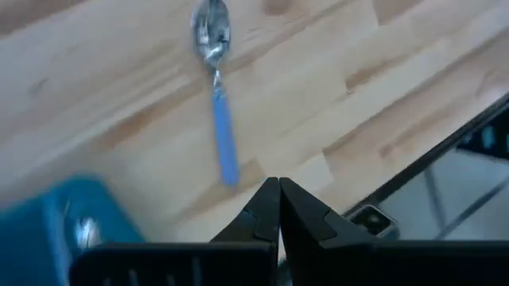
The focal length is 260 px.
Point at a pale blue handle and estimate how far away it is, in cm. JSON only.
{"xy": [227, 150], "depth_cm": 25.1}
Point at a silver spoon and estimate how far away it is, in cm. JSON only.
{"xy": [211, 22], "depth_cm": 22.2}
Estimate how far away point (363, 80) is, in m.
0.288
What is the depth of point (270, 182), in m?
0.099
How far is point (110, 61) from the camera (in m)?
0.204
